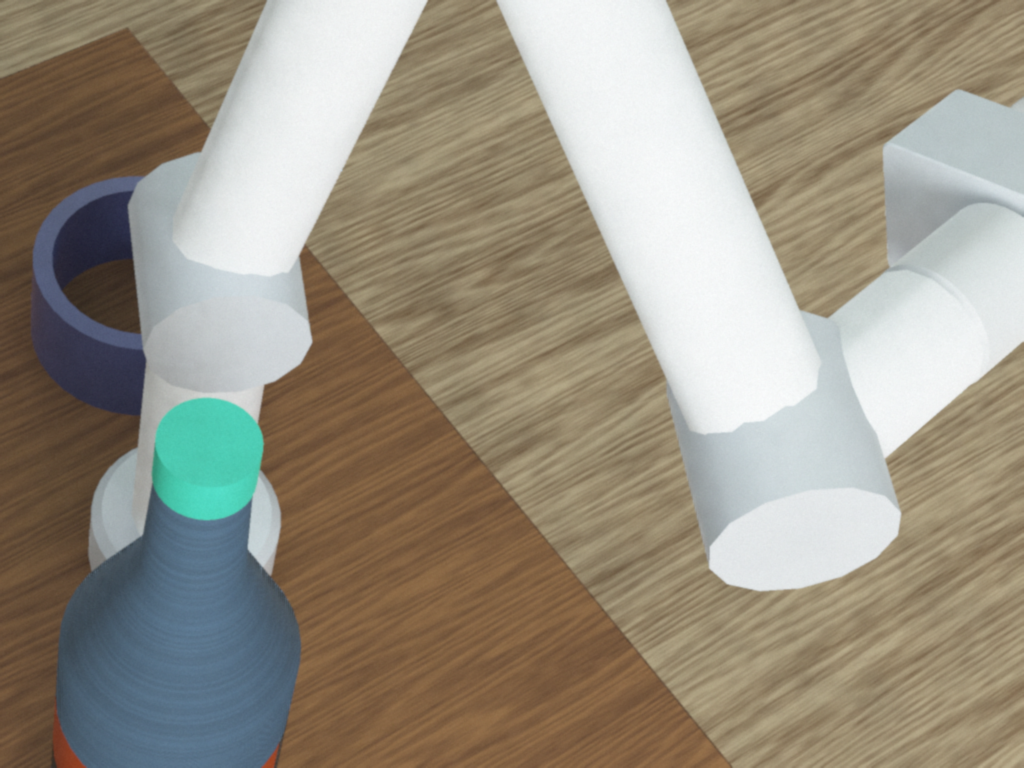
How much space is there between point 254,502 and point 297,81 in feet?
0.911

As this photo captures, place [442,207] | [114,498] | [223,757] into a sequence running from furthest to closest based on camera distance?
1. [442,207]
2. [114,498]
3. [223,757]

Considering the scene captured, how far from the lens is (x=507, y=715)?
3.268ft

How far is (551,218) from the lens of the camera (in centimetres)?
221.9

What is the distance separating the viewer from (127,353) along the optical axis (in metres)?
1.011

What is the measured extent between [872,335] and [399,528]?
0.347 meters

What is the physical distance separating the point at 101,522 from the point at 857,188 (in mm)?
1437

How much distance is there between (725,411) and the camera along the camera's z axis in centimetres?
71.0

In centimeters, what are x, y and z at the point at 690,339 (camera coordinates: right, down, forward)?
(5.1, -1.3, 70.4)

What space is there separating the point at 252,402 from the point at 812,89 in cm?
154.6

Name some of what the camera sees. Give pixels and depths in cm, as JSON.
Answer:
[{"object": "bottle", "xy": [182, 619], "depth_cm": 73.1}]

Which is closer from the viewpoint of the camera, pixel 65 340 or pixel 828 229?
pixel 65 340

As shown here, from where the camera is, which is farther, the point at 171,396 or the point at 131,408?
the point at 131,408

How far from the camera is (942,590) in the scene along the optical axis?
6.765 ft

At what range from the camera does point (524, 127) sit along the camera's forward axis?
227.6 centimetres

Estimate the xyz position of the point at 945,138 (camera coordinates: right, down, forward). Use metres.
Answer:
(0.141, -0.080, 0.801)

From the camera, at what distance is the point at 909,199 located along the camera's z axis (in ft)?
2.659

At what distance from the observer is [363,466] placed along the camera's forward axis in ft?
3.453
